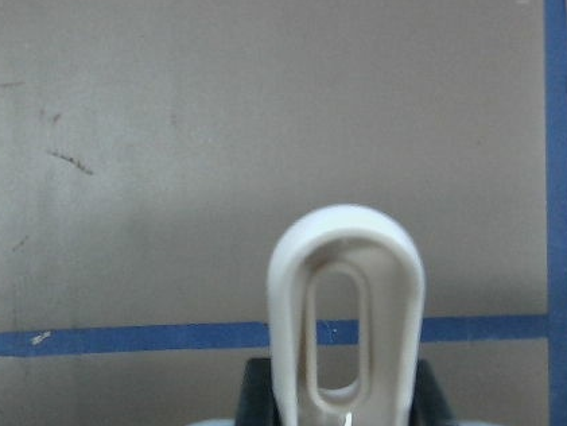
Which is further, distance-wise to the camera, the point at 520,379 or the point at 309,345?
the point at 520,379

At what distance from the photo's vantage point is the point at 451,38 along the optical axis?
0.808 ft

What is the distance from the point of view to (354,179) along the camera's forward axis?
243mm

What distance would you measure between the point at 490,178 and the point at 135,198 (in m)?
0.14

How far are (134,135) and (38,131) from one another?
0.04m

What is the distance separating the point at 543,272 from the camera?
242 mm

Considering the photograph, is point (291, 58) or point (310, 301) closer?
point (310, 301)

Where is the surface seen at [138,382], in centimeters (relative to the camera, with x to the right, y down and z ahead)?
(-5.6, 6.5, 23.7)

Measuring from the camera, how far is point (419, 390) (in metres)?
0.14

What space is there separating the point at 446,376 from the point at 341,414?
0.349ft

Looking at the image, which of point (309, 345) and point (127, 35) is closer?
point (309, 345)

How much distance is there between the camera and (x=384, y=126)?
24.4cm

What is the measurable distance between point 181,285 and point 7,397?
0.08m

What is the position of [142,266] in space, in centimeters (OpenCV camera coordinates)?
(-5.4, 2.1, 23.9)

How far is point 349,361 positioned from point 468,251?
2.49 inches

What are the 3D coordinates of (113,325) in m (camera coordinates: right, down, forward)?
(-0.065, 0.043, 0.238)

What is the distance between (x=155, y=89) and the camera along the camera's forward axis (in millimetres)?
243

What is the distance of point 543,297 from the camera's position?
0.24 meters

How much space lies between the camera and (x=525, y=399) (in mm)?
239

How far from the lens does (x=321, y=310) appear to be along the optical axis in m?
0.24

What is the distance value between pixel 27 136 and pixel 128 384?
10.2 centimetres
